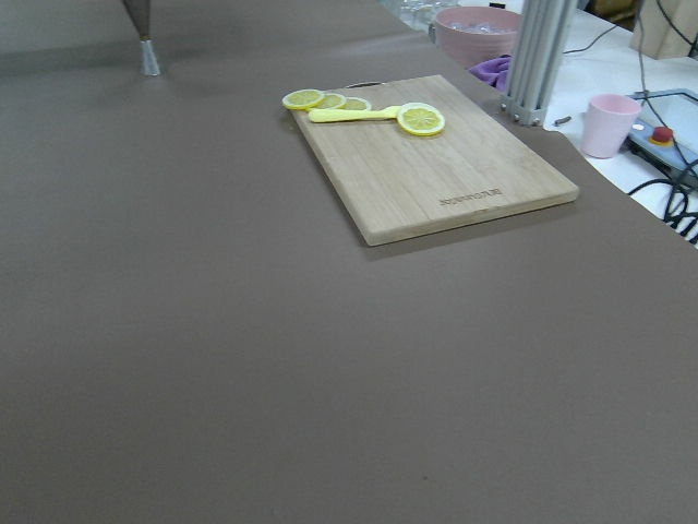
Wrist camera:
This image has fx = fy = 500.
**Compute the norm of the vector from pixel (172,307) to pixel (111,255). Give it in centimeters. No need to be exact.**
~10 cm

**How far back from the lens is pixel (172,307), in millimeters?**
~425 mm

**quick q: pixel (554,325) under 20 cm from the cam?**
no

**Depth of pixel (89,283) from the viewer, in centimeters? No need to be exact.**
~45 cm

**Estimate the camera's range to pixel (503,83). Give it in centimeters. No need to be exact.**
~88 cm

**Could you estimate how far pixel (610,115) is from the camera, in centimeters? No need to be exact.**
~76 cm

